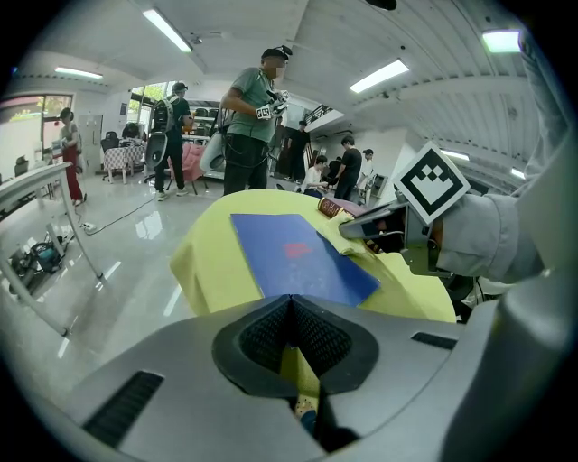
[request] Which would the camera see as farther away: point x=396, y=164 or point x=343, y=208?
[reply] point x=396, y=164
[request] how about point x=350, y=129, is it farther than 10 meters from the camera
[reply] No.
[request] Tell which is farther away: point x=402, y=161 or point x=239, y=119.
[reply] point x=402, y=161
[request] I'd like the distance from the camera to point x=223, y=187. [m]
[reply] 2.82
